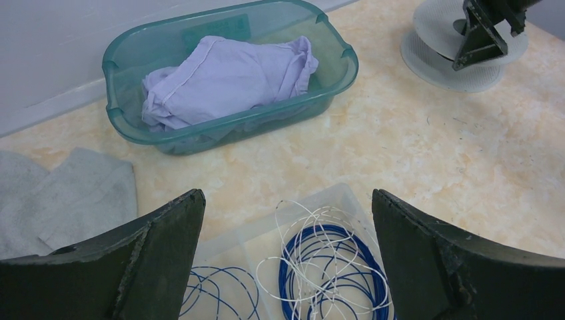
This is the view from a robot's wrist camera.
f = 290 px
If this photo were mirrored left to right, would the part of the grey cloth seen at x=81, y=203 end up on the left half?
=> no
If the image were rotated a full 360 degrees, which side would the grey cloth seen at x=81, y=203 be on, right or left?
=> left
